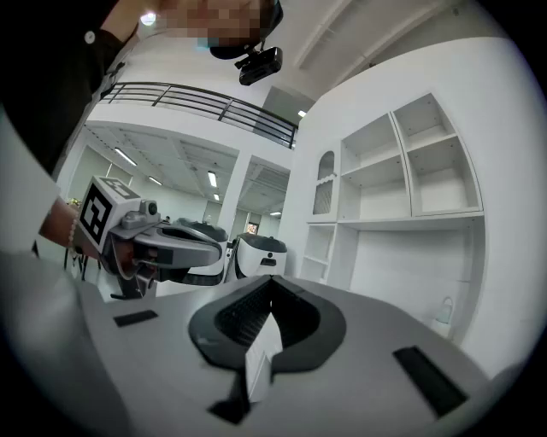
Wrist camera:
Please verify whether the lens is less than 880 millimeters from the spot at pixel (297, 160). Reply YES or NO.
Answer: NO.
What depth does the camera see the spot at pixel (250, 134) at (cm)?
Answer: 211.3 centimeters.
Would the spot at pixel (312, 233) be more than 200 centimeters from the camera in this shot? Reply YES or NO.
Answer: NO.
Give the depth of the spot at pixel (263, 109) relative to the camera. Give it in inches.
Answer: 96.7 inches.
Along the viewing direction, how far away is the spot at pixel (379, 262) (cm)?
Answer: 62.9 centimeters.
